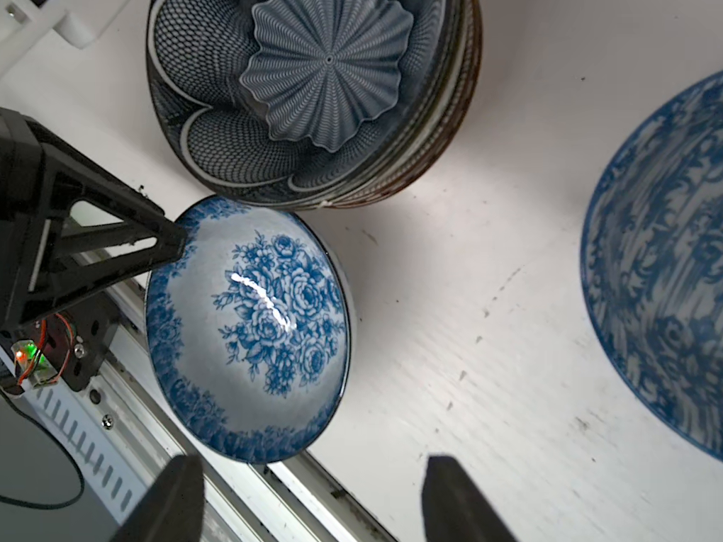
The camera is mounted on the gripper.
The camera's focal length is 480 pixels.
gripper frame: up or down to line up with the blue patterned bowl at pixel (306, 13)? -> up
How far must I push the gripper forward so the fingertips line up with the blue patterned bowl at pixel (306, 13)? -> 14.7 centimeters
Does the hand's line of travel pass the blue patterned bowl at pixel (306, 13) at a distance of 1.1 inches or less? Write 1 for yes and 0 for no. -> 0
